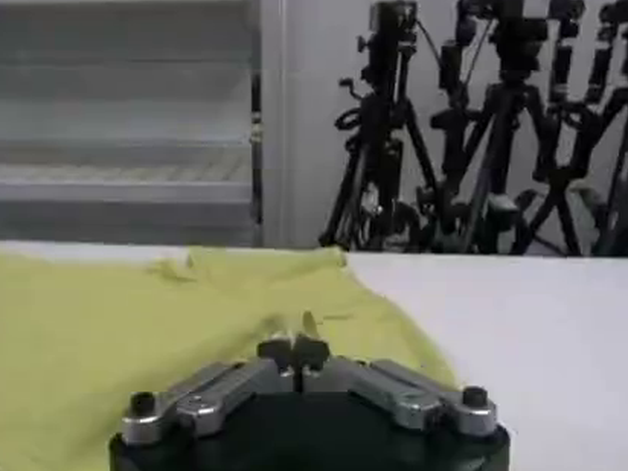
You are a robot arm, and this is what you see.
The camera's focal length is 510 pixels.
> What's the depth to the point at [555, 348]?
0.366 meters.
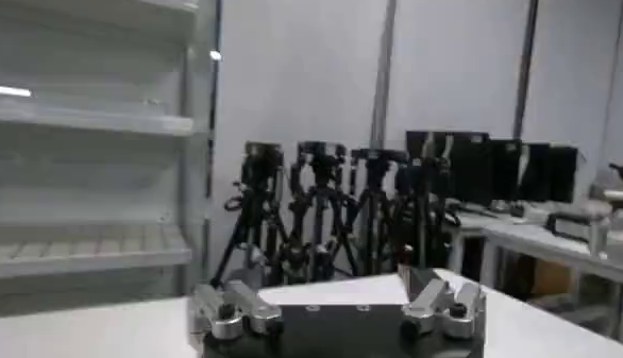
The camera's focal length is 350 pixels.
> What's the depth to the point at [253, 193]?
1.249 meters.
